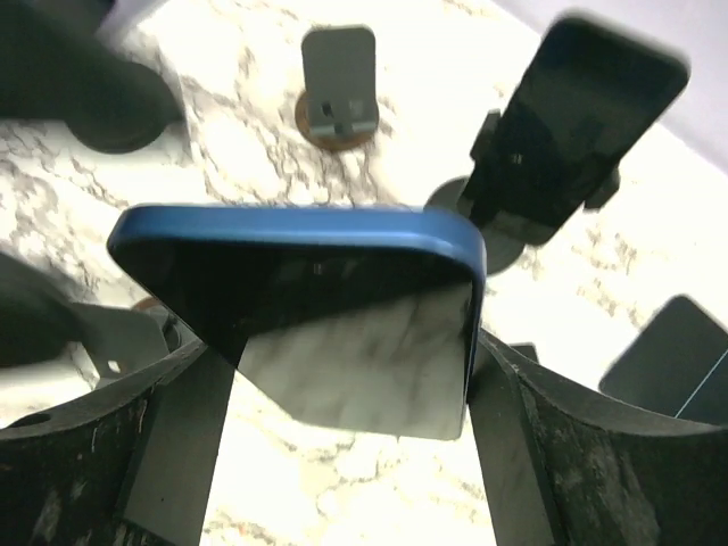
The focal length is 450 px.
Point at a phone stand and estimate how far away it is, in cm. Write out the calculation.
Position in the image: (337, 110)
Edges: (332, 27), (338, 150)
Size in pixels = sqrt((338 - 332)^2 + (150 - 27)^2) = 123 px
Physical size ≈ 12.8 cm
Depth = focal length * physical size / size in pixels = 450 * 12.8 / 123 = 46.8 cm
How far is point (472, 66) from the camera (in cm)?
53.3
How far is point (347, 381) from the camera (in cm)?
13.9
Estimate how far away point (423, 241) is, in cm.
7.2
